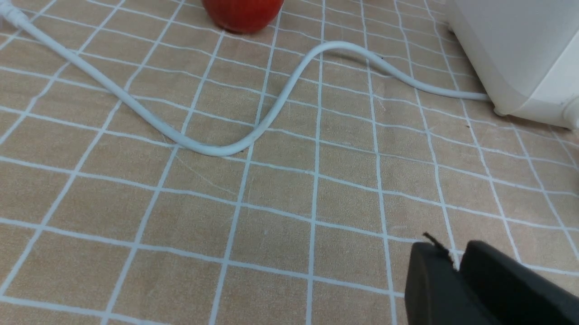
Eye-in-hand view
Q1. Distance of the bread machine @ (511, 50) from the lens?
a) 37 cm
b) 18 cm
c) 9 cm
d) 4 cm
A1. a

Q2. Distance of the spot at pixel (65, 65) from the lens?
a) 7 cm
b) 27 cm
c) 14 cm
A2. b

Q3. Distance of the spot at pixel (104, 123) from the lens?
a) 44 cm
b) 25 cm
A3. b

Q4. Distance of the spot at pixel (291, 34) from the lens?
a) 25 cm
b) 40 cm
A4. b

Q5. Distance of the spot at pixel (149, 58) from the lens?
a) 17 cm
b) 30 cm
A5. b

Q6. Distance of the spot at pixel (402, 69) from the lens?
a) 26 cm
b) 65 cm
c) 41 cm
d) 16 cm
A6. c

